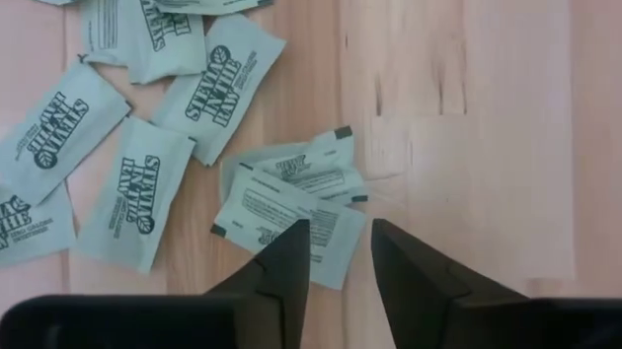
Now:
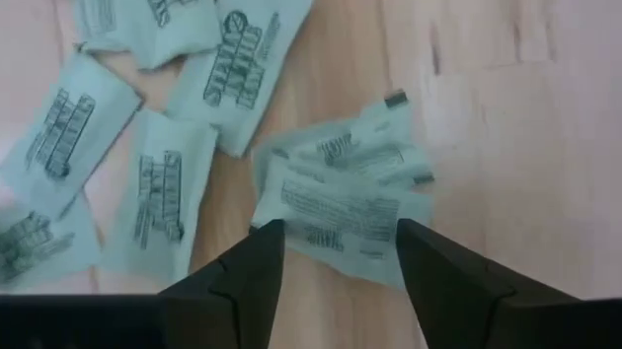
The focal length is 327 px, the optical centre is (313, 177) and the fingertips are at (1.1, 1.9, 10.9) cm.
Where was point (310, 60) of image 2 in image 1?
[278, 93]
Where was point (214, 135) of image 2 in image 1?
[191, 145]
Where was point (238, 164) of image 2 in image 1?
[208, 171]
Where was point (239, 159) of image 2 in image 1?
[210, 167]
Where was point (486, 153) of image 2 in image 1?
[410, 181]
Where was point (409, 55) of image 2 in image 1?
[357, 98]
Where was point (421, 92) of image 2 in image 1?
[364, 128]
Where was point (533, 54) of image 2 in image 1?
[452, 108]
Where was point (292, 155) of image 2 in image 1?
[255, 168]
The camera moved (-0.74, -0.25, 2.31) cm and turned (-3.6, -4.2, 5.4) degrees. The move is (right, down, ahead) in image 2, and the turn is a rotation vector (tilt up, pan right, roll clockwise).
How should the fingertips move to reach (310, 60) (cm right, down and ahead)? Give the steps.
Match in image 1: (278, 93)
Lens distortion: small
Corrected for the turn = (278, 93) rotated by (3.6, 4.2, -5.4) degrees = (293, 74)
Shift in x = 293 - 310 = -17 px
Pixels from centre = 293 - 313 = -20 px
Depth = (focal length * move right - pixels from centre * move ahead) / shift = (327 * (-0.74) - (-20) * 2.31) / (-17) = (-241.98 - (-46.2)) / (-17) = -195.78 / (-17) = 11.5 cm
Right of the camera = (x - centre x) * depth / focal length = (310 - 313) * 11.5 / 327 = -0.1 cm
Down from the camera = (y - centre y) * depth / focal length = (60 - 177) * 11.5 / 327 = -4.1 cm
Offset = (right, down, depth) - fingertips = (-0.1, -4.1, 11.5) - (1.1, 1.9, 10.9) = (-1.2, -6.0, 0.6) cm
Between the fingers? no
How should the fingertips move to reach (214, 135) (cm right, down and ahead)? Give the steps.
Match in image 1: (191, 145)
Lens distortion: small
Corrected for the turn = (191, 145) rotated by (3.6, 4.2, -5.4) degrees = (214, 136)
Shift in y = 136 - 135 = 1 px, too small to triangulate
Depth by eye ~ 11.4 cm
Right of the camera = (x - centre x) * depth / focal length = (214 - 313) * 11.4 / 327 = -3.5 cm
Down from the camera = (y - centre y) * depth / focal length = (135 - 177) * 11.4 / 327 = -1.5 cm
Offset = (right, down, depth) - fingertips = (-3.5, -1.5, 11.4) - (1.1, 1.9, 10.9) = (-4.6, -3.4, 0.5) cm
Between the fingers? no
